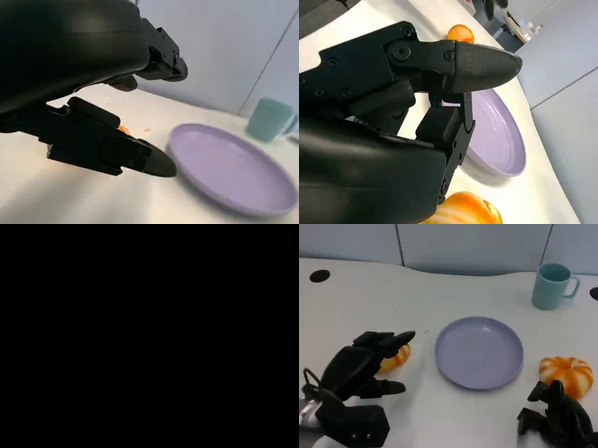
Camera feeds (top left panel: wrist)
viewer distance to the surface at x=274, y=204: 25 centimetres
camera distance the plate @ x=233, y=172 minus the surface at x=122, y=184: 8 centimetres
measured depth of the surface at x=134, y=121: 38 centimetres
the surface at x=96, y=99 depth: 42 centimetres
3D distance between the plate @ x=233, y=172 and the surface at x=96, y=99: 31 centimetres
